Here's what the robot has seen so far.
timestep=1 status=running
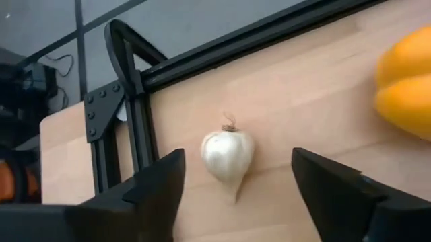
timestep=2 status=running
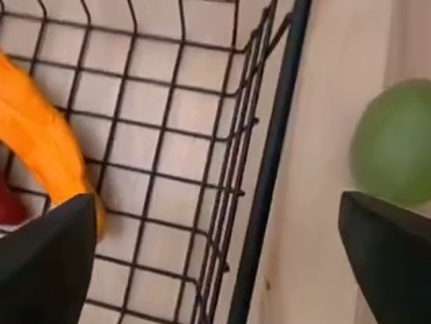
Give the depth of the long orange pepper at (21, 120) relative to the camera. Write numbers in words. Nine inches.
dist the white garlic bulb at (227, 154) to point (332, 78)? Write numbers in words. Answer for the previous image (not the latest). Five inches.
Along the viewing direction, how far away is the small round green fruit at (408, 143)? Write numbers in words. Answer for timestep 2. Eight inches.
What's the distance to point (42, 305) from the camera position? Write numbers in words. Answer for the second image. Three inches.
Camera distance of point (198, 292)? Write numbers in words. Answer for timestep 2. Nine inches.
